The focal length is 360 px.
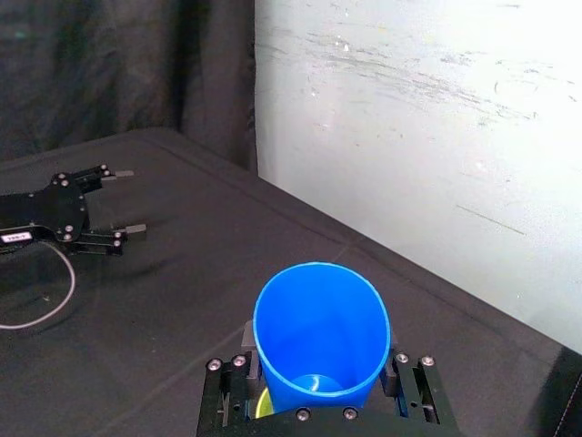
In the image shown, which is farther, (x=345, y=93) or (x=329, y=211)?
(x=329, y=211)

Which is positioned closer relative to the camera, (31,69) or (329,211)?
(31,69)

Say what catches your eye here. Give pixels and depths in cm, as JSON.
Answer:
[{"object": "blue cup", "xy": [320, 332], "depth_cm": 19.2}]

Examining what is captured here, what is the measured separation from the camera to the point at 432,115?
2.102 ft

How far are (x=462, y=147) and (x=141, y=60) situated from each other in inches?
25.74

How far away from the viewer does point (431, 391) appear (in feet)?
0.47

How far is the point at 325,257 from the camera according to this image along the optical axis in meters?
0.47

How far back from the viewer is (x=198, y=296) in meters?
0.41

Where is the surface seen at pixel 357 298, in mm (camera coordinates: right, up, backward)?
(31, -36, -174)

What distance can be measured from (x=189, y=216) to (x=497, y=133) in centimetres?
50.3

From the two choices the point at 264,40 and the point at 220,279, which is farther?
the point at 264,40

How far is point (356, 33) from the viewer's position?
692 millimetres

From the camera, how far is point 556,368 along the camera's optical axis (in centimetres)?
34.4

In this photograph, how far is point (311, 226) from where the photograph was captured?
52.5 centimetres

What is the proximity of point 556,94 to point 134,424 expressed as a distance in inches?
25.25

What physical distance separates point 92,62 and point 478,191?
0.76 meters

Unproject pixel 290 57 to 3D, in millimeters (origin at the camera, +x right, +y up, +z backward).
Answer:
(-10, 394, -845)

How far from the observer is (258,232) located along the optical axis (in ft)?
1.67
